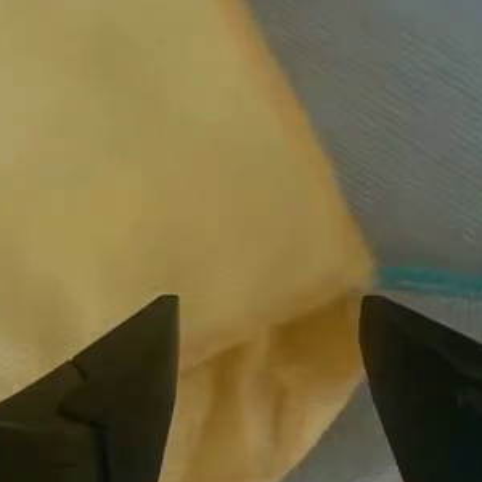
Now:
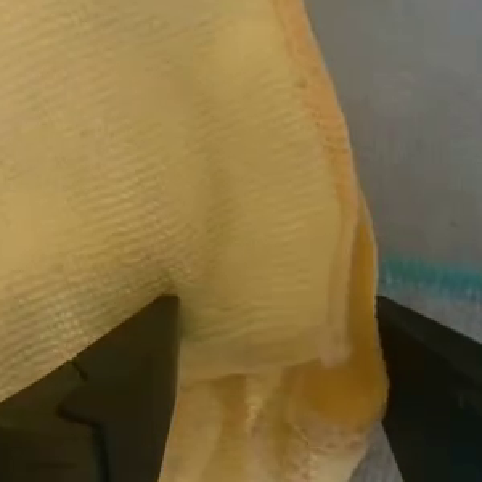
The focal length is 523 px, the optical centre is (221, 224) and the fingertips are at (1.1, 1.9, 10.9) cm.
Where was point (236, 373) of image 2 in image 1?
[238, 343]
